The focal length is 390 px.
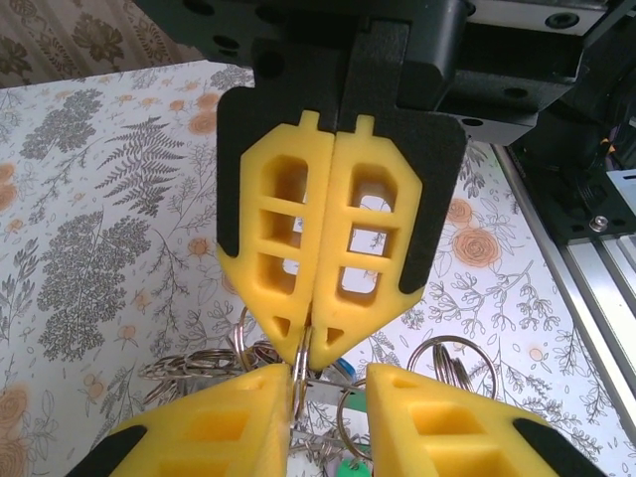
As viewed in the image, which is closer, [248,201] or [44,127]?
[248,201]

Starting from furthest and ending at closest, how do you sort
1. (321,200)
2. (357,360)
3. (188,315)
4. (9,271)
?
(9,271) → (188,315) → (357,360) → (321,200)

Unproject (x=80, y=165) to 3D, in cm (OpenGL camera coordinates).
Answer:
(-27.5, 8.4, -43.8)

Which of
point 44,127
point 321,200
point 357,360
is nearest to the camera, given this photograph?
point 321,200

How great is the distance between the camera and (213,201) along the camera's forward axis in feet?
1.279

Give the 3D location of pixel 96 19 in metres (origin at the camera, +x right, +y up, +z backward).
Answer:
(-0.310, 0.303, -0.529)

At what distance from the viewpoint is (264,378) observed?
8.1 centimetres

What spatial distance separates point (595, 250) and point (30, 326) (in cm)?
48.7

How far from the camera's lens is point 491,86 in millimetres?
103

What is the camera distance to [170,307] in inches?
12.94

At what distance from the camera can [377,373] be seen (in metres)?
0.083

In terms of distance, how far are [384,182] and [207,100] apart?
17.75 inches

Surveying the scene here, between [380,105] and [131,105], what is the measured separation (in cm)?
50.5

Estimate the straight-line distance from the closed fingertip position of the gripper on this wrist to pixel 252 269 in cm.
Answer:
3.3

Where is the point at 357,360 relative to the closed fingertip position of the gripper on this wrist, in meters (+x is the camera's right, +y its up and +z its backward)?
(0.025, -0.057, -0.197)

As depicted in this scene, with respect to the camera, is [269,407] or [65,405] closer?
[269,407]

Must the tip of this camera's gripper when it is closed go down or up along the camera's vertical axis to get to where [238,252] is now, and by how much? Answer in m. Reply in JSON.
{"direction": "up", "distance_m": 0.031}

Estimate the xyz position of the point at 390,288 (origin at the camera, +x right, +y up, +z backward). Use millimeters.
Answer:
(16, -12, -93)

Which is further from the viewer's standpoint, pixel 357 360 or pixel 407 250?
pixel 357 360

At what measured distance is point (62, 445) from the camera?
0.276 meters

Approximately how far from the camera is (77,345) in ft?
1.041

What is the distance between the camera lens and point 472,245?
33.5cm

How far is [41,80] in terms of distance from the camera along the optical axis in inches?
23.48

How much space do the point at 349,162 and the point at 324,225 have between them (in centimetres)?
1.6

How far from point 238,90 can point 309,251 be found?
39mm

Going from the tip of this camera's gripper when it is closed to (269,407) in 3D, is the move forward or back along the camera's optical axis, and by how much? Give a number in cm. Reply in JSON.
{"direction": "back", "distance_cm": 2.4}

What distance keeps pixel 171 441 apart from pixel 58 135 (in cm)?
53.4
